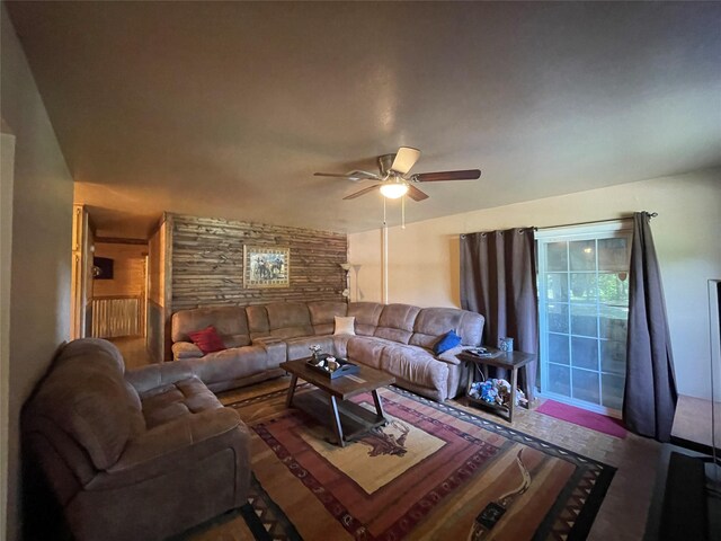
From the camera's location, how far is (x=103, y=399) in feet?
4.91

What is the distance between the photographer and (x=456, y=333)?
12.7ft

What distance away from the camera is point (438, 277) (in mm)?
4602

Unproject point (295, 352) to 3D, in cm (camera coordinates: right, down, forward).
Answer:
(-94, 118, 422)

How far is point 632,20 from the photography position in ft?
3.52

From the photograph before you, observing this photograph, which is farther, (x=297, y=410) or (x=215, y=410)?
(x=297, y=410)

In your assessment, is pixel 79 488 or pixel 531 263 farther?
pixel 531 263

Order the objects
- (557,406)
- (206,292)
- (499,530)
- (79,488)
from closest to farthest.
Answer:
(79,488) → (499,530) → (557,406) → (206,292)

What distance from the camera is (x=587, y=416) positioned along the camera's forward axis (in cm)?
303

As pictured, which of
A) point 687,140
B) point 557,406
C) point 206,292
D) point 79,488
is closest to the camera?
point 79,488

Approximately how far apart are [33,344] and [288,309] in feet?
11.9

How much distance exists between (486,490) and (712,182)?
10.4 feet

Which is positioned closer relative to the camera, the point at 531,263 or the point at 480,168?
the point at 480,168

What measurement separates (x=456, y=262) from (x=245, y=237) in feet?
11.5

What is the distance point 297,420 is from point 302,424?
0.28ft

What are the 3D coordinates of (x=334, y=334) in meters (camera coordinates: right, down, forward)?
(-0.46, 1.11, 5.05)

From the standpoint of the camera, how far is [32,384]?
1483mm

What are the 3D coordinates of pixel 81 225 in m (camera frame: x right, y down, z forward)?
(-3.60, -0.58, 3.76)

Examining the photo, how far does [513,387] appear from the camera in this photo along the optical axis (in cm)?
289

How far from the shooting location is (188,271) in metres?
4.43

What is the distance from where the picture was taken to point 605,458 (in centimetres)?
232

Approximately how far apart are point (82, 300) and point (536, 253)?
19.7 feet

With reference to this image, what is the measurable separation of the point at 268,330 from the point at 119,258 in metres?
5.66
